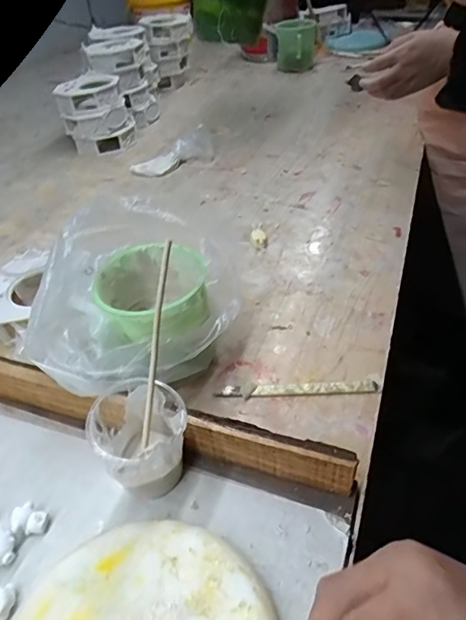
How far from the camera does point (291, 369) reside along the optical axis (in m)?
0.447

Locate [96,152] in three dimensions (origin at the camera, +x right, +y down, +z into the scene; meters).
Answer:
(-0.249, -0.287, 0.853)

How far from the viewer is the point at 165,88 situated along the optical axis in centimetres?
109.8

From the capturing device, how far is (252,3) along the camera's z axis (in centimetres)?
76.8

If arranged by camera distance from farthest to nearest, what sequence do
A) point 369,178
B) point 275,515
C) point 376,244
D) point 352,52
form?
point 352,52 → point 369,178 → point 376,244 → point 275,515

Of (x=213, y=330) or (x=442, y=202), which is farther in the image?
(x=442, y=202)

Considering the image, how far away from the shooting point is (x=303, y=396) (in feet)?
1.382

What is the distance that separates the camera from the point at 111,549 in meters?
0.309

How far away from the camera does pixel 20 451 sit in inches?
15.62

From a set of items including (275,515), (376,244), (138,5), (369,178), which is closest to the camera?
(275,515)

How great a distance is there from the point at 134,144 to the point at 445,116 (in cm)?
53.6

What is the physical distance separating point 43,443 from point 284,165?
0.567 metres

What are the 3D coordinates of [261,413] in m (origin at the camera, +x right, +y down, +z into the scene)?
(0.025, 0.091, 0.413)

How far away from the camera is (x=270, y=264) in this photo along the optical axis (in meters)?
0.574

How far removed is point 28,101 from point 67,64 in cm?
32.6

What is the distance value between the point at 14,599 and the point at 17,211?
1.868ft

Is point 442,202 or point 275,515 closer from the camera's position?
point 275,515

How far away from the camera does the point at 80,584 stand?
295 millimetres

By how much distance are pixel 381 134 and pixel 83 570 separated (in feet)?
2.603

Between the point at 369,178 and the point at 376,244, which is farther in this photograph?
the point at 369,178

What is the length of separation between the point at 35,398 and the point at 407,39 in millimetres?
666

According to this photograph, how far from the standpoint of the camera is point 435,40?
623mm

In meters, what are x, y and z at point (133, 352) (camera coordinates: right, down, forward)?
(-0.081, 0.034, 0.382)
